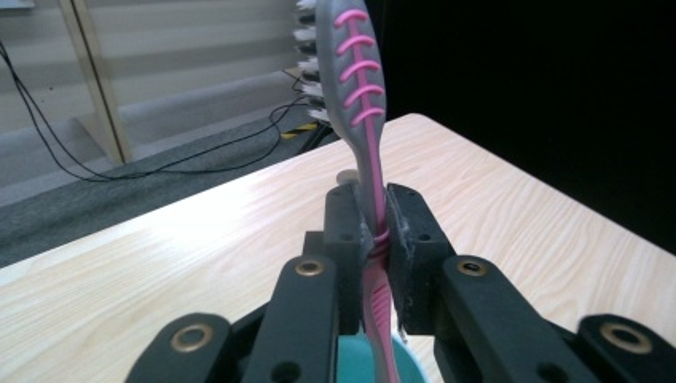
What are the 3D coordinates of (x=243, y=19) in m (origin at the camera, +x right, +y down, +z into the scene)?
(-0.400, -0.722, 1.446)

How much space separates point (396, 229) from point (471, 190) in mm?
441

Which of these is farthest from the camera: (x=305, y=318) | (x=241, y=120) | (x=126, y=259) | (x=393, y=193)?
(x=241, y=120)

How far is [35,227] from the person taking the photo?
1.122m

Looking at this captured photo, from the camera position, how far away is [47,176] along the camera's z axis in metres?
1.260

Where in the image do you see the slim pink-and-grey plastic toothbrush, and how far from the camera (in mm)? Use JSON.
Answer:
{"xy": [367, 150], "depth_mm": 87}

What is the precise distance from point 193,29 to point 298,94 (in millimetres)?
876

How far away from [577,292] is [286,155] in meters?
1.398

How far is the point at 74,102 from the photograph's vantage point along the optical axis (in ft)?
3.803

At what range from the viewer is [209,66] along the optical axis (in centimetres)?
145.1

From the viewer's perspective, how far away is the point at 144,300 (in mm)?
297

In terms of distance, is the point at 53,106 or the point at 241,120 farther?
the point at 241,120

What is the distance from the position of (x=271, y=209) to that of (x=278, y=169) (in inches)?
3.05

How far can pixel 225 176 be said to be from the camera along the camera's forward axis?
147.1 centimetres

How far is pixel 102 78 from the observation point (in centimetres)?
117.7

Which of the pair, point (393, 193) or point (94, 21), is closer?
point (393, 193)

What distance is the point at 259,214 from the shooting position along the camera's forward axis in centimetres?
39.5

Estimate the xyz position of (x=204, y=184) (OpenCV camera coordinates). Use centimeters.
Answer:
(-54.5, -3.1, 141.0)
